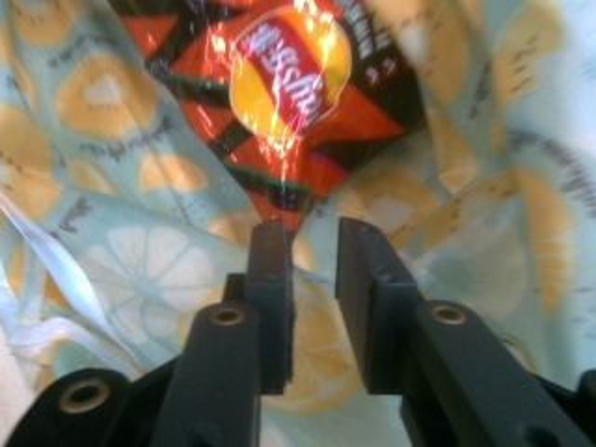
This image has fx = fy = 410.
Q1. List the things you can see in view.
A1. A black gripper, a shiny red and black packet, fruit-print fabric and a pale ribbon-like strap.

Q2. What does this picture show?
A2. A black two-fingered gripper is held open in front of a shiny red and black packet lying on light blue fabric printed with yellow and white fruit.

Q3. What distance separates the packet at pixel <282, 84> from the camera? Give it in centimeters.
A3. 14

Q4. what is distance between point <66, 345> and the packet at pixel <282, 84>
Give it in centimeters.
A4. 12

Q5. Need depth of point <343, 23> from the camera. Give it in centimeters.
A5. 14

